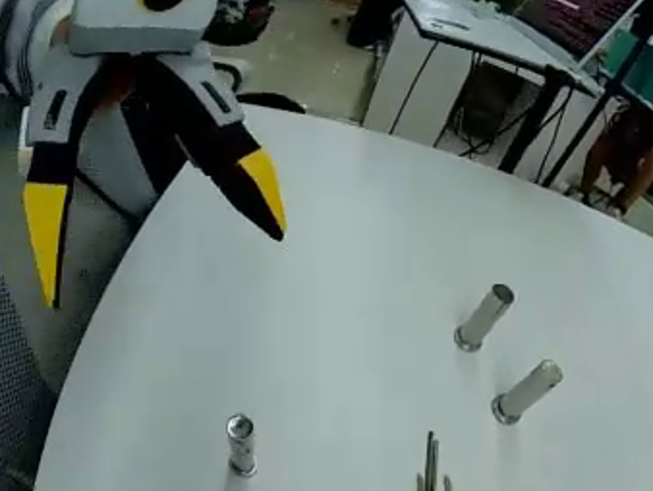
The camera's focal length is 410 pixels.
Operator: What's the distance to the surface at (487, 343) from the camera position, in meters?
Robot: 0.327
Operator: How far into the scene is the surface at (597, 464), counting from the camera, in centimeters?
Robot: 25.0
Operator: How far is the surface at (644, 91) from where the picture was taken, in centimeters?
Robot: 120.8
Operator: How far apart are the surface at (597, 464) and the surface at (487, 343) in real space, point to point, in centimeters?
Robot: 14.9
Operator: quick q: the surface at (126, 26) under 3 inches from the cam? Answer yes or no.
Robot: No
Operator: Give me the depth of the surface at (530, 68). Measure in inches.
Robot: 20.4
